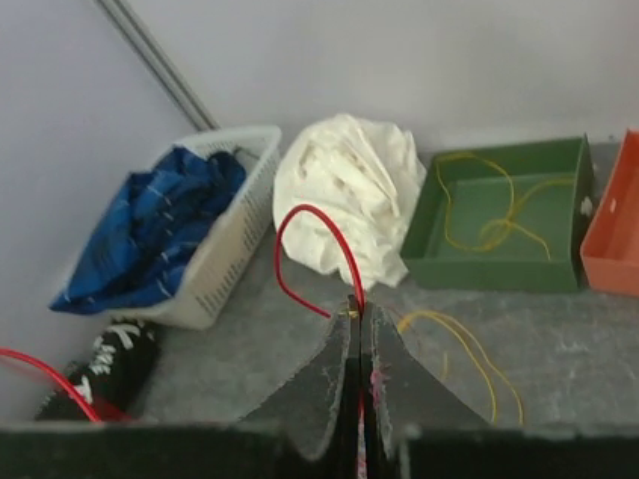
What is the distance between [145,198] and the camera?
2.576 ft

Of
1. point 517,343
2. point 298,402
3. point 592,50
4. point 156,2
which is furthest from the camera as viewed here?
point 156,2

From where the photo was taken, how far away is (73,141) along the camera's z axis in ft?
3.01

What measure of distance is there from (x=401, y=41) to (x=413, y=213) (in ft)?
0.78

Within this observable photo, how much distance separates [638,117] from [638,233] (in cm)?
18.3

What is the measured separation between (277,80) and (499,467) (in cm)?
94.6

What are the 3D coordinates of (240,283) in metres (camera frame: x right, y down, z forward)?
(-0.113, 0.064, 0.876)

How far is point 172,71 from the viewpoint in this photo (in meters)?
1.02

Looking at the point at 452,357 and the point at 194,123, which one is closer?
the point at 452,357

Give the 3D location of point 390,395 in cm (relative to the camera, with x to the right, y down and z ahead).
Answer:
(1.1, 2.3, 8.8)

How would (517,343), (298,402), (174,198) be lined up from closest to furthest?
(298,402)
(517,343)
(174,198)

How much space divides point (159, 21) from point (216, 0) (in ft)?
0.45

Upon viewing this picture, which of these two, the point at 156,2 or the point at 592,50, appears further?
the point at 156,2

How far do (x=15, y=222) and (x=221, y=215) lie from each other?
0.29m

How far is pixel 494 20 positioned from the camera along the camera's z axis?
689 mm

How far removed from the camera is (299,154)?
33.48 inches

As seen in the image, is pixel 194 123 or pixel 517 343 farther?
pixel 194 123

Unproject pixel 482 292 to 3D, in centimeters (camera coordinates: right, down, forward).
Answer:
(18.7, 6.1, 66.4)

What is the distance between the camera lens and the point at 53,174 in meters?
0.90

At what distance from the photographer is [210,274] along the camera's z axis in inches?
32.10

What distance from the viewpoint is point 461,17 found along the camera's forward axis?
0.71m

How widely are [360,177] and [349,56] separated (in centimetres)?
18.7

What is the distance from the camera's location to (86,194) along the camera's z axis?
93.9 centimetres
